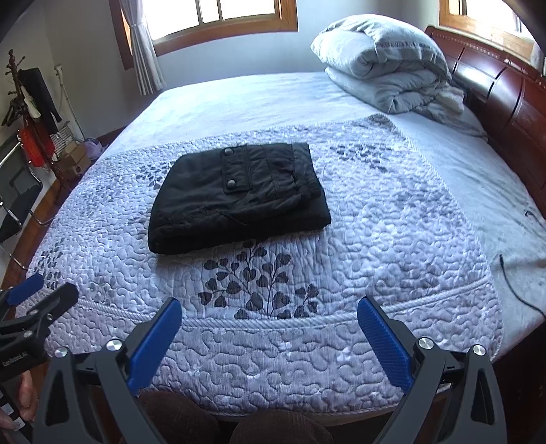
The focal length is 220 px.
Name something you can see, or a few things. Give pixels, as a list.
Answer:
- chair (11, 203)
- black cable (509, 285)

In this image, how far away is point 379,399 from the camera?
205mm

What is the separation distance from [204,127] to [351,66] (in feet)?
2.325

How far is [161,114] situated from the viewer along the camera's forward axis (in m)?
0.991

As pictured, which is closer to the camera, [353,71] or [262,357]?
[262,357]

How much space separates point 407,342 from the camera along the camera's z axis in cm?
6.9

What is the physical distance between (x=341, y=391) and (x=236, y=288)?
22.7cm

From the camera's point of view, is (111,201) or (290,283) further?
(111,201)

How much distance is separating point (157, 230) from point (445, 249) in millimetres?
535

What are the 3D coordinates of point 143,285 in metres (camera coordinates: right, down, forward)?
(-0.237, 0.112, 0.341)

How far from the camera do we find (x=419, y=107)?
759mm

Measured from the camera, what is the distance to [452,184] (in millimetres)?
454

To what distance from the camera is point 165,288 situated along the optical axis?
13.34 inches

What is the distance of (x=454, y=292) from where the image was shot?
281mm

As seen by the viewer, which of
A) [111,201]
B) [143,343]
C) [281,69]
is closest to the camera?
[143,343]

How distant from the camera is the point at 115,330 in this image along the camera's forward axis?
282mm

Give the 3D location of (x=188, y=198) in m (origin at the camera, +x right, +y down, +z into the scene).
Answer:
(-0.151, -0.043, 0.373)

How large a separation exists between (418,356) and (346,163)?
0.541 metres
